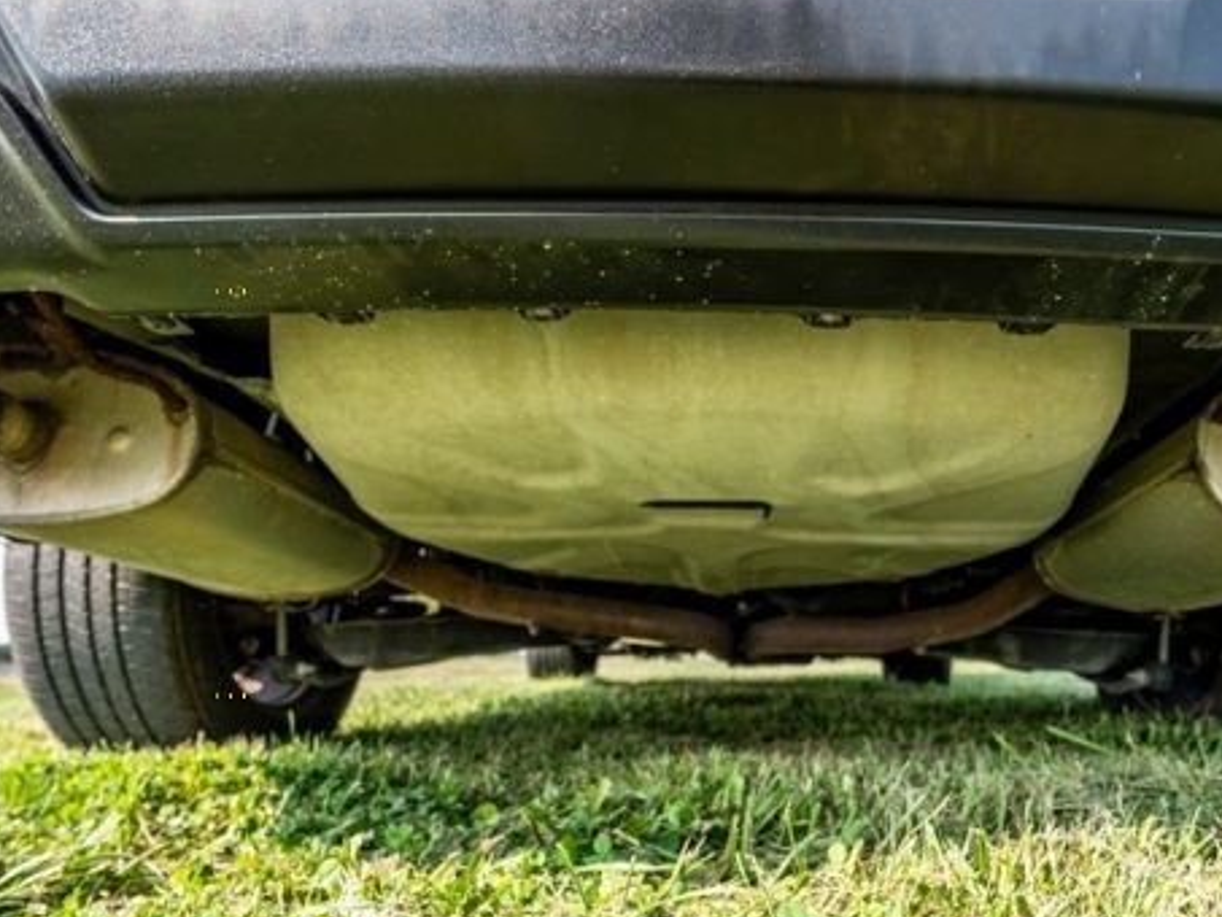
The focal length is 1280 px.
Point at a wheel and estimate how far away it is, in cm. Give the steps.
Pixel: (152, 656)
Opposite edges: (6, 610), (341, 716)
Size in pixels = sqrt((341 - 6)**2 + (716 - 610)**2) = 351 px
Actual size ~ 44.0 cm
Depth = focal length * actual size / size in pixels = 1280 * 44.0 / 351 = 160.5 cm
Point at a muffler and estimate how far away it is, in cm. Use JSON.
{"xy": [90, 467], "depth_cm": 111.0}
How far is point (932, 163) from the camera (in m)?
0.76
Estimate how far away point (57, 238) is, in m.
0.79
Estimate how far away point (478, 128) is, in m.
0.75
